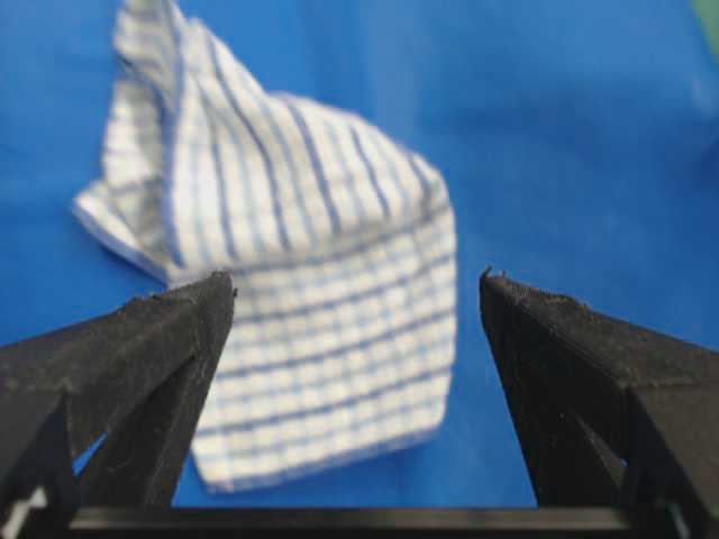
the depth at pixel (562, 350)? Pixel (562, 350) sits about 11.2 cm away.
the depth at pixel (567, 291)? Pixel (567, 291) sits about 39.3 cm away.
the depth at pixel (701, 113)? Pixel (701, 113) sits about 43.6 cm away.
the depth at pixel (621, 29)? Pixel (621, 29) sits about 45.8 cm away.
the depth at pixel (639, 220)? Pixel (639, 220) sits about 40.9 cm away.
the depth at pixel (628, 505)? Pixel (628, 505) sits about 9.2 cm away.
